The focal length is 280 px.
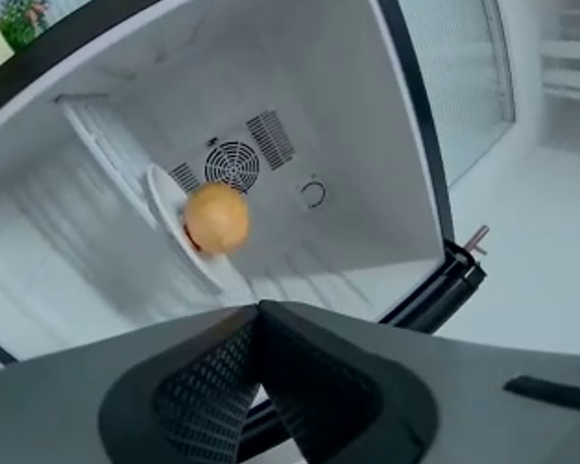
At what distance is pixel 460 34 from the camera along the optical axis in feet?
2.582

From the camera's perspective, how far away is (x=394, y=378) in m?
0.060

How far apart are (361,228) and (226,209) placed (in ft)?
0.802

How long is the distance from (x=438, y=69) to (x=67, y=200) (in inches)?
43.61

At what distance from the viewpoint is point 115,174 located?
18.0cm

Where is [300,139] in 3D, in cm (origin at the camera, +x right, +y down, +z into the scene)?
(1.7, -13.8, 40.5)

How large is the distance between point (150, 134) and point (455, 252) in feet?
1.380

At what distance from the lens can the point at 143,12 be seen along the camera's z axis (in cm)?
11.0

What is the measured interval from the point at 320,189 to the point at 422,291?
0.723 ft

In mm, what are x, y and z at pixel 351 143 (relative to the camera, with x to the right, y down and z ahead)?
(80, -109, 335)

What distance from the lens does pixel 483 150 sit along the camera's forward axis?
1099 millimetres

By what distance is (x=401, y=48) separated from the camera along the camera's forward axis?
18.5cm

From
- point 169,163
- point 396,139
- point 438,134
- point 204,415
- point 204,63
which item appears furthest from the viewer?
point 438,134

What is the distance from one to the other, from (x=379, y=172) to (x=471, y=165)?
106.3 centimetres

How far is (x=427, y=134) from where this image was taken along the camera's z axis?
23.7 centimetres

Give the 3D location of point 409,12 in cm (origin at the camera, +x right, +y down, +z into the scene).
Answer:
(40.0, -66.7, 67.1)

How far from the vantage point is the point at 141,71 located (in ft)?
0.798

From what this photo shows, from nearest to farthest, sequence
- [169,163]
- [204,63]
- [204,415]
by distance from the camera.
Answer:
[204,415], [204,63], [169,163]

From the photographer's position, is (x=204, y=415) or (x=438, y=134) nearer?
(x=204, y=415)

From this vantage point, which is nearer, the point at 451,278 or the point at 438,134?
the point at 451,278

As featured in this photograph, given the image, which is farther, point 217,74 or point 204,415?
point 217,74

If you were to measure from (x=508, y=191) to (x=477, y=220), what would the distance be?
0.821 feet

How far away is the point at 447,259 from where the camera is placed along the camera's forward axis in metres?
0.344
